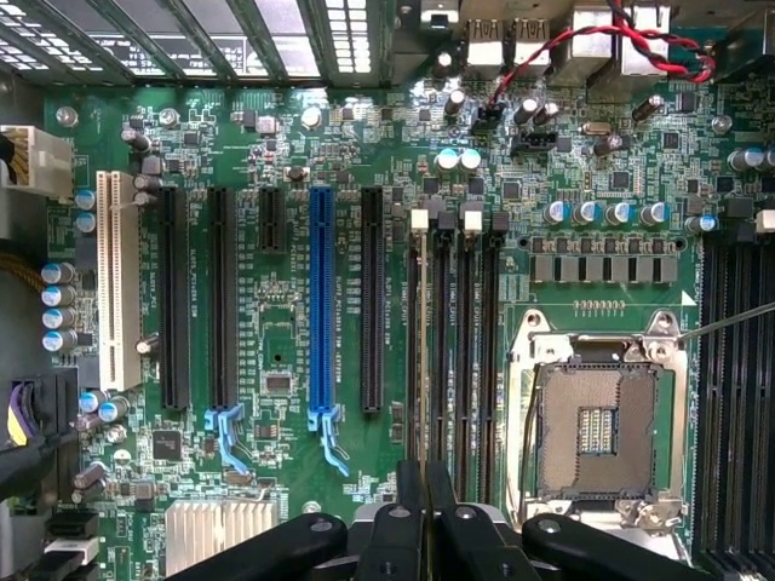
Determine the physical width of the empty processor socket.
Approx. 48 mm
Camera-to-empty processor socket range?
Approx. 203 mm
depth from camera for the ram
Approx. 201 mm
